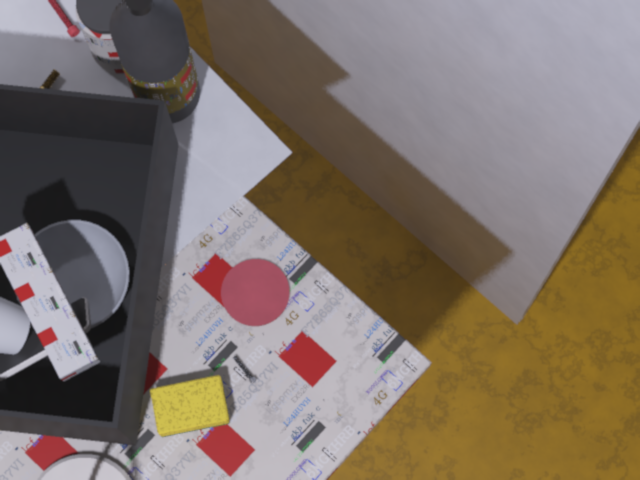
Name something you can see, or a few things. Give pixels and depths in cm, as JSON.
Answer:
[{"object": "sponge", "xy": [189, 406], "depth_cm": 187.0}, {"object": "coaster", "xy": [255, 292], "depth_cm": 193.8}]

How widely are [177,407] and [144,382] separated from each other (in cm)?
6.6

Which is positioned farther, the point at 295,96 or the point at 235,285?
the point at 295,96

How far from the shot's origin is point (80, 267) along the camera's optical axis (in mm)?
1945

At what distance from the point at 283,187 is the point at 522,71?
1122 millimetres

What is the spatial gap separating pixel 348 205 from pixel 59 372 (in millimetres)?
1199

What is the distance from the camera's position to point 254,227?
6.444ft

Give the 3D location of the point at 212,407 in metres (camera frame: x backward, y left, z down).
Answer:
(-1.869, 0.133, 0.208)

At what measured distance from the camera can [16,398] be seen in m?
1.907

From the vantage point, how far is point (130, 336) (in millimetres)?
1756

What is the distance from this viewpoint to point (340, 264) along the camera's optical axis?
2.869 metres

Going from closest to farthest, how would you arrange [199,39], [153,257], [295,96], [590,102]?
[590,102]
[153,257]
[295,96]
[199,39]

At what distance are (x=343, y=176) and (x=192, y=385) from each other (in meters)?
1.099

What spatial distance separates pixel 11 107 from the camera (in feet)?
6.232

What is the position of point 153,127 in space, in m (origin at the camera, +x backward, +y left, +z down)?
(-1.914, 0.211, -0.143)

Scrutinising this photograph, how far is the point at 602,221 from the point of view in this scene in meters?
2.885

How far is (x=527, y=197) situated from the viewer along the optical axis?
2.201m

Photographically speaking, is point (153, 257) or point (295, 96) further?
point (295, 96)
